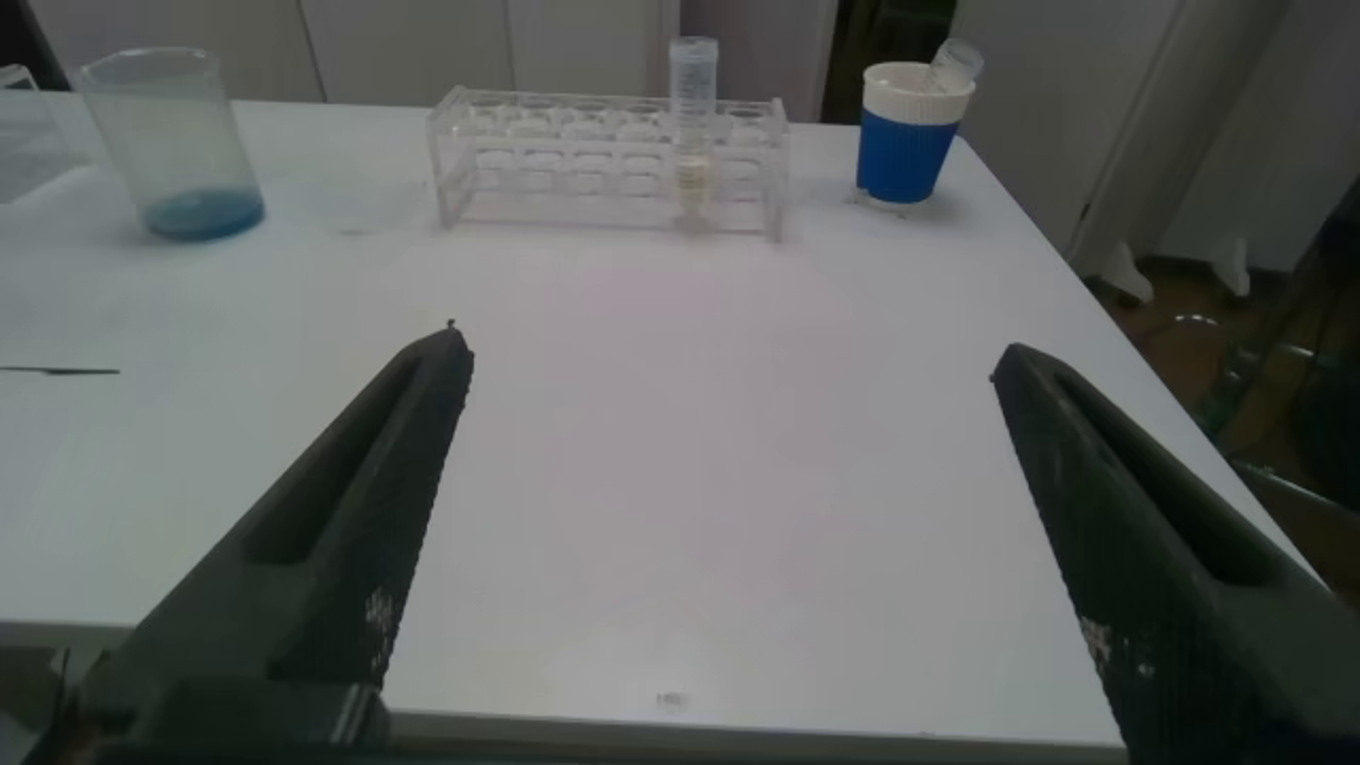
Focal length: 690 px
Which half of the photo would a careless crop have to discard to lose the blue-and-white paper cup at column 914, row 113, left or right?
right
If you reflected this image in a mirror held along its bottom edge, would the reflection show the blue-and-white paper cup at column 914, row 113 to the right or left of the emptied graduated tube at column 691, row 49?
right
